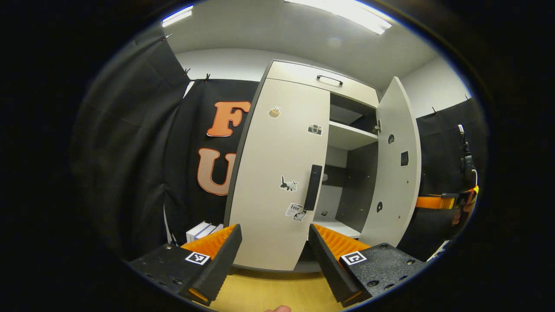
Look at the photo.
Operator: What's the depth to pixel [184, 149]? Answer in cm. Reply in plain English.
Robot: Measured from the camera, pixel [184, 149] is 73.4 cm away.
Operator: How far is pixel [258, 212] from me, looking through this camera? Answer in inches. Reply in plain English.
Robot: The distance between the lens and pixel [258, 212] is 14.6 in.
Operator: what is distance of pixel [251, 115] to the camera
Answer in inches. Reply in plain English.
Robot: The distance from the camera to pixel [251, 115] is 16.0 in.
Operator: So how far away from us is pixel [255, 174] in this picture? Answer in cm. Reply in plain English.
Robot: The range from the camera to pixel [255, 174] is 38.0 cm.
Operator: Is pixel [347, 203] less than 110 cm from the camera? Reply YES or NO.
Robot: YES
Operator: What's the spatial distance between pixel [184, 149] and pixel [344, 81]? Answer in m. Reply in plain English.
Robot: A straight line from pixel [184, 149] to pixel [344, 81] would be 0.963 m long.
